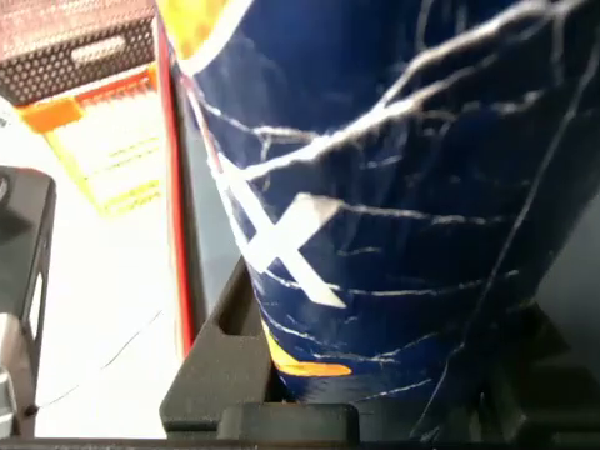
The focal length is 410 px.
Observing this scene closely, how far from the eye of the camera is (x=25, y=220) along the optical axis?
458mm

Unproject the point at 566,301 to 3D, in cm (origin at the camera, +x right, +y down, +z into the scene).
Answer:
(13.2, 3.8, 19.1)

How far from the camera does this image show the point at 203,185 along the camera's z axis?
272mm

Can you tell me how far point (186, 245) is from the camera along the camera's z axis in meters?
0.24

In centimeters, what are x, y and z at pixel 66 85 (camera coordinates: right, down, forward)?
(-36.0, -21.7, 66.6)

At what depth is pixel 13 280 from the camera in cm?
41.0

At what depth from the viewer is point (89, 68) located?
0.66 m

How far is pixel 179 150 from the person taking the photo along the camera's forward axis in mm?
301

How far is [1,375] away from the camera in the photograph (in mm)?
343

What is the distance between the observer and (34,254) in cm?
43.7

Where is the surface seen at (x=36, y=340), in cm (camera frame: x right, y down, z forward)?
(-24.5, 10.8, 40.4)

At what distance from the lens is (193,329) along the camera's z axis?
0.20 meters

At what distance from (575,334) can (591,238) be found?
62 mm
